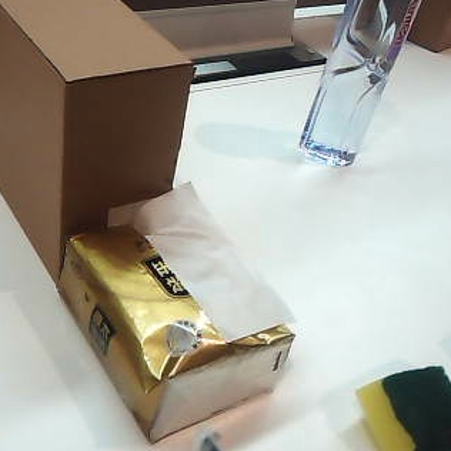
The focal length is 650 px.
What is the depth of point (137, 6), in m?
0.82
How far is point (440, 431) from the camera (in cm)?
40.8
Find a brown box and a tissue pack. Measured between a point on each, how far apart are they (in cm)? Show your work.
Brown box: at (74, 90), depth ≈ 38.1 cm
Tissue pack: at (171, 364), depth ≈ 36.9 cm
Offset in the image plane ≈ 16.8 cm
Depth offset = 38.1 - 36.9 = 1.2 cm
Straight-line distance = sqrt(offset in the image plane^2 + depth offset^2) = sqrt(16.8^2 + 1.2^2) = 16.8 cm
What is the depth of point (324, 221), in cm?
59.8
